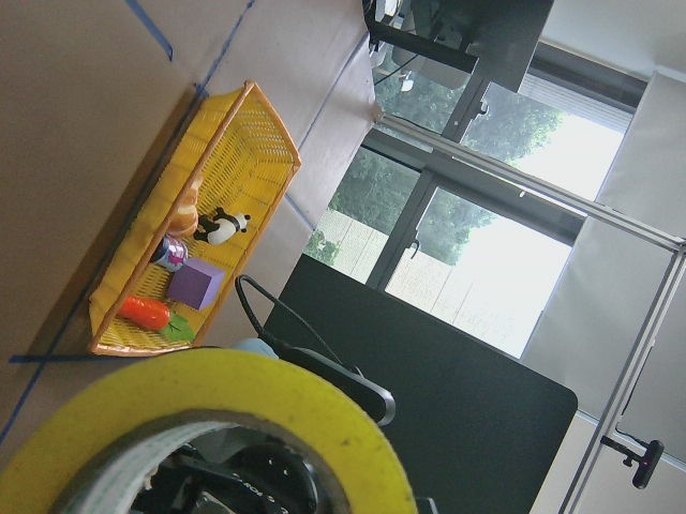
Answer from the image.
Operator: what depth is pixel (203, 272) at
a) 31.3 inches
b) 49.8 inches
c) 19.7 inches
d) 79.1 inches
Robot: a)
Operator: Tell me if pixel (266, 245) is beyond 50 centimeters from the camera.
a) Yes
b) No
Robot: a)
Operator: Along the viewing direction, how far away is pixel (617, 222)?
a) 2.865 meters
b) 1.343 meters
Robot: b)
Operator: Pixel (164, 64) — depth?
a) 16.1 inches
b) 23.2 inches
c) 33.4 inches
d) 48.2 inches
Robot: b)
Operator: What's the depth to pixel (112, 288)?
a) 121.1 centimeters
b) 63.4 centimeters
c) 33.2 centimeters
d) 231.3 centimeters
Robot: b)
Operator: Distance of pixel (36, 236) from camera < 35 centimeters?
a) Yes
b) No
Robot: b)
